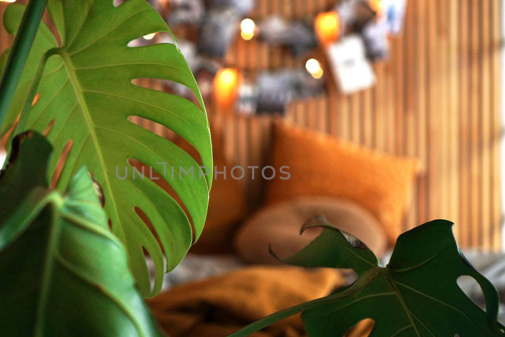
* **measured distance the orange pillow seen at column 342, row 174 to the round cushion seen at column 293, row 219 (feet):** 1.0
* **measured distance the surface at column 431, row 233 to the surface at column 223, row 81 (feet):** 5.3
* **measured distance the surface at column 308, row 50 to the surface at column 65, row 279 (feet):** 5.8
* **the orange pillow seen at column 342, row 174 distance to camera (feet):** 7.9
